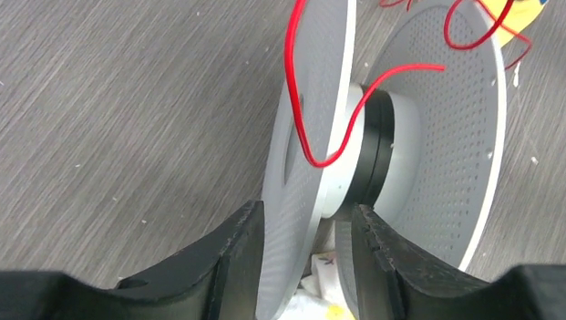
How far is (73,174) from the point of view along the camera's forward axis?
30.1 centimetres

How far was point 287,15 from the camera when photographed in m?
0.353

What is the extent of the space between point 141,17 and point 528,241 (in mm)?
399

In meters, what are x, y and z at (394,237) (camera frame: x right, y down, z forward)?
(0.030, 0.021, 0.102)

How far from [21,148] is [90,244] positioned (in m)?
0.086

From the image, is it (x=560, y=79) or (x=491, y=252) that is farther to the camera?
(x=560, y=79)

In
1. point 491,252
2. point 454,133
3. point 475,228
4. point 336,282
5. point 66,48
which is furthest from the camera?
point 491,252

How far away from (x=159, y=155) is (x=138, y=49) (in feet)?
0.288

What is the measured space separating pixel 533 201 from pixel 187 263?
15.12 inches

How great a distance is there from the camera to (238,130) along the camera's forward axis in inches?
12.88

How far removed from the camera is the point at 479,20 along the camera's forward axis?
0.166 m

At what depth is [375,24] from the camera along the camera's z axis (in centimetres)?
36.6

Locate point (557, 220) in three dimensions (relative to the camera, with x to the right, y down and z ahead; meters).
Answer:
(0.271, 0.059, 0.366)

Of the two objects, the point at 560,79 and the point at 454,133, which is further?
the point at 560,79

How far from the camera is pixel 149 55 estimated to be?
0.325 metres

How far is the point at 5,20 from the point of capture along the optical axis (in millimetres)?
311

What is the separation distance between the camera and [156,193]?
308mm

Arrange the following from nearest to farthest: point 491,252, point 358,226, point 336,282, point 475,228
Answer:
point 358,226 → point 475,228 → point 336,282 → point 491,252

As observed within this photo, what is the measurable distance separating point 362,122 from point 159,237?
0.625 ft

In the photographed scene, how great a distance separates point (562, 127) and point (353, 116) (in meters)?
0.336

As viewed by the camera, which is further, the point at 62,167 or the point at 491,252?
the point at 491,252

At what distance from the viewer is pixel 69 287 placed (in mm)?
37

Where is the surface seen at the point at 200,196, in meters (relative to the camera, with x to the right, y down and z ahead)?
(-0.063, 0.029, 0.314)
